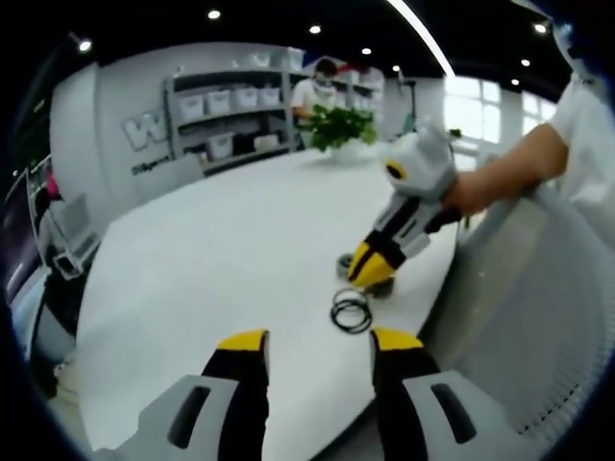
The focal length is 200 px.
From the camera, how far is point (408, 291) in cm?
25.2

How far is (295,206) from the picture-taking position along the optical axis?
528 millimetres

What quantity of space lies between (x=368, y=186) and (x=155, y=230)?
27.59 inches

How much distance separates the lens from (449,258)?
29.5 cm

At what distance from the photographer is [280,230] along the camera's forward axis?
42.8 centimetres

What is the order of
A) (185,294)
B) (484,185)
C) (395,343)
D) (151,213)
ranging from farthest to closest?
1. (151,213)
2. (185,294)
3. (484,185)
4. (395,343)

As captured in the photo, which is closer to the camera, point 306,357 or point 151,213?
point 306,357

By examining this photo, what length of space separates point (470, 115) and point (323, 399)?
512.3 cm

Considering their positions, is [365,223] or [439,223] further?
[365,223]

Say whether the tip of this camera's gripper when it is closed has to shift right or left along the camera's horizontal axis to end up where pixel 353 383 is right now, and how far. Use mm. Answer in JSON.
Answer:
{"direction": "right", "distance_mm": 35}

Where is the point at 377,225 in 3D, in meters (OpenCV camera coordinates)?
(0.080, -0.014, 0.250)

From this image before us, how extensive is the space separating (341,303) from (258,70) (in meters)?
2.533

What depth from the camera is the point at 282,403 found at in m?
0.144

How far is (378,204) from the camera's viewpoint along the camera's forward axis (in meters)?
0.506

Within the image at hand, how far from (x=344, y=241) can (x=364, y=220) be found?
0.312 feet

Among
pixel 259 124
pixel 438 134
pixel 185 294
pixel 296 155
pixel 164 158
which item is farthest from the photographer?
pixel 259 124

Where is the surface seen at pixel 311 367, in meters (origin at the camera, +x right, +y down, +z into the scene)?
(-0.002, 0.134, 0.180)

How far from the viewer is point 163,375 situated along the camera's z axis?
15.3cm

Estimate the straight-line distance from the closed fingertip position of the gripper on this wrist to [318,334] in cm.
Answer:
11.2

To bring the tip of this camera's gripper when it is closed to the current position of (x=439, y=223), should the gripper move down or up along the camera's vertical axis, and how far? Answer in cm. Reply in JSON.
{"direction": "up", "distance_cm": 7.3}

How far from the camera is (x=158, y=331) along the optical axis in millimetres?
208

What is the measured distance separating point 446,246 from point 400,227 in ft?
0.568

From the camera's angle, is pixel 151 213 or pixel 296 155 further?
pixel 296 155

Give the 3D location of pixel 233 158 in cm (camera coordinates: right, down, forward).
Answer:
(-91.1, -88.9, 209.6)

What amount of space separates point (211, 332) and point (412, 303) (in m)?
0.262

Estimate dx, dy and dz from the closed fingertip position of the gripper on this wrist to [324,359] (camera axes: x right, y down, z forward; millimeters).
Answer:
(8, 70, 71)

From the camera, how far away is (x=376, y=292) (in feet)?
0.847
